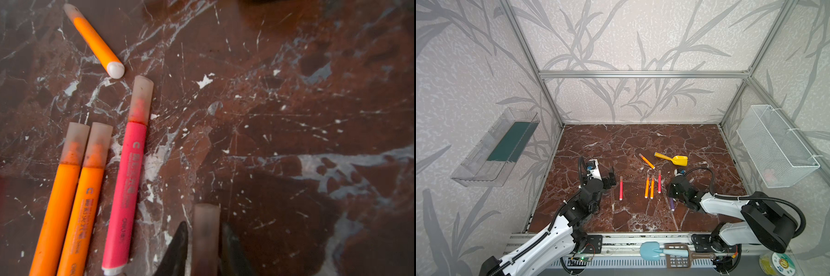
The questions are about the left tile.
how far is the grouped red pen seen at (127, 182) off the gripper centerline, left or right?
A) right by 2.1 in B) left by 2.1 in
B
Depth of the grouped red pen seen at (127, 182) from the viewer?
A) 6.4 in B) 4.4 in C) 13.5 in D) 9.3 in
B
